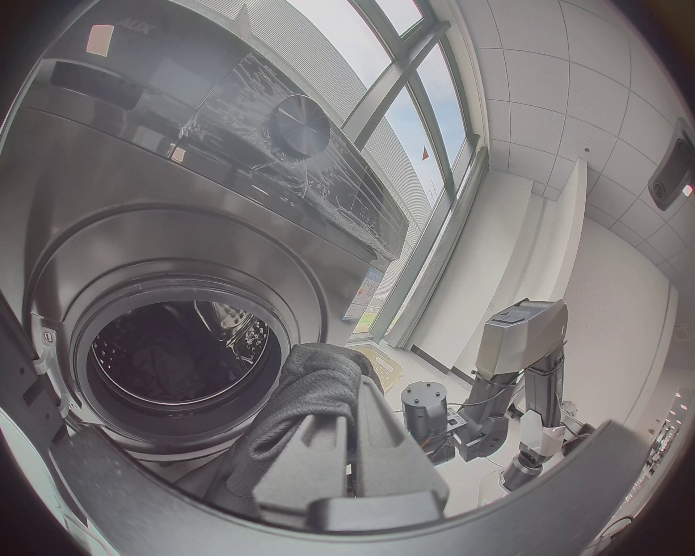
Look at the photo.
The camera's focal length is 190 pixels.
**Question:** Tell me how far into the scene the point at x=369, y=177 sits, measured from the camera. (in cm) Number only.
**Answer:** 24.4

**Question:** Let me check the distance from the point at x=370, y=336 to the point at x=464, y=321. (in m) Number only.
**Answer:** 1.169

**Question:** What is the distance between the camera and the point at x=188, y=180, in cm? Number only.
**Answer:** 10.8

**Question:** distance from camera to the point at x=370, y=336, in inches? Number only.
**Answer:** 82.1

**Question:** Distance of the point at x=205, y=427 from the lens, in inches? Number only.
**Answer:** 9.2

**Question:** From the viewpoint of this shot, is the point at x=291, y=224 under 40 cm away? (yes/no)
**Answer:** yes

